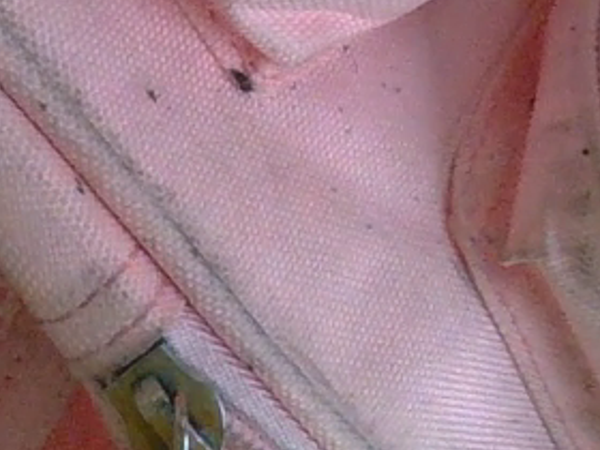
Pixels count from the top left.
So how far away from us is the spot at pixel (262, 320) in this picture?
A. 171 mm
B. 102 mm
B
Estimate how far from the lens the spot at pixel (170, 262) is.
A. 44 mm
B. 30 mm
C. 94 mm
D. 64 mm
C
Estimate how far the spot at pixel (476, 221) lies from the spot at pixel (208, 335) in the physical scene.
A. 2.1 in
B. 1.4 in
A
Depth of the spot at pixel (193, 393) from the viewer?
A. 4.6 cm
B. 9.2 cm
B
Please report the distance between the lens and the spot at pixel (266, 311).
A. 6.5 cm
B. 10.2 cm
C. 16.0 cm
B
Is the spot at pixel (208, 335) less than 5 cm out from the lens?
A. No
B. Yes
A
